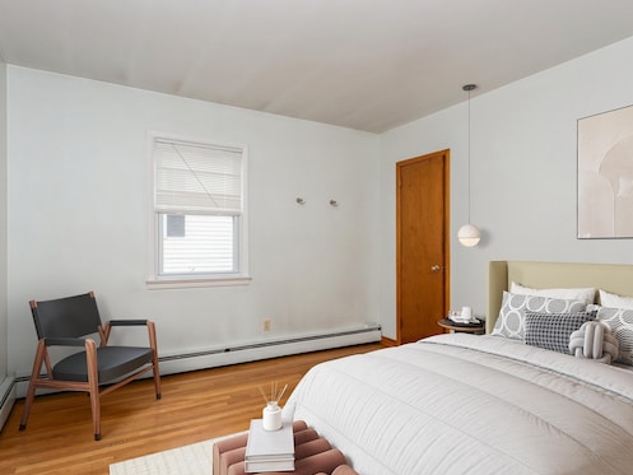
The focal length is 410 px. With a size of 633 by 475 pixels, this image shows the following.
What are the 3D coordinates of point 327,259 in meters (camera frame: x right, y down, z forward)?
(0.13, 0.25, 4.69)

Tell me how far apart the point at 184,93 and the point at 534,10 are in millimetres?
2830

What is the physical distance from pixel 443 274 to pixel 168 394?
9.12ft

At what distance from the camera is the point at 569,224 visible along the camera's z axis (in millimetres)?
3080

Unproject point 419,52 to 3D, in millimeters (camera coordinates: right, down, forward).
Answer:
(740, -1322, 2963)

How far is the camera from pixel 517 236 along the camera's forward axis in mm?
3440

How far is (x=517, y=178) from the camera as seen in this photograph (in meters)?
3.46

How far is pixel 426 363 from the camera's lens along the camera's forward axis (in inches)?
80.4

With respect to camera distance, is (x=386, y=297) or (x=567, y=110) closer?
(x=567, y=110)

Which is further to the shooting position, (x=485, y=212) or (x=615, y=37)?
(x=485, y=212)

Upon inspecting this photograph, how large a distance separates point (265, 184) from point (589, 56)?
9.58 ft

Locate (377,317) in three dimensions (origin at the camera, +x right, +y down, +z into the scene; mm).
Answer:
(755, 997, 5010)

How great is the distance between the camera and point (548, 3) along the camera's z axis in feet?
7.73

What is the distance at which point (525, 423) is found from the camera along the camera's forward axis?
1.38m

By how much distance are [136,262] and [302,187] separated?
187 cm

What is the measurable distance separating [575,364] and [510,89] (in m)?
2.48

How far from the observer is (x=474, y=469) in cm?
126

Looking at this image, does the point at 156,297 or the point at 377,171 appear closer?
the point at 156,297

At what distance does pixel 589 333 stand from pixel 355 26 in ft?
7.34

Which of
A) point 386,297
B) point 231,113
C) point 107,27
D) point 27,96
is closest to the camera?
point 107,27

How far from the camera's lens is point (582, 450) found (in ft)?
4.15

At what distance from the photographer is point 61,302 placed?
9.90 ft

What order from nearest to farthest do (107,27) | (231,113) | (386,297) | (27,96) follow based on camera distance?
(107,27) < (27,96) < (231,113) < (386,297)
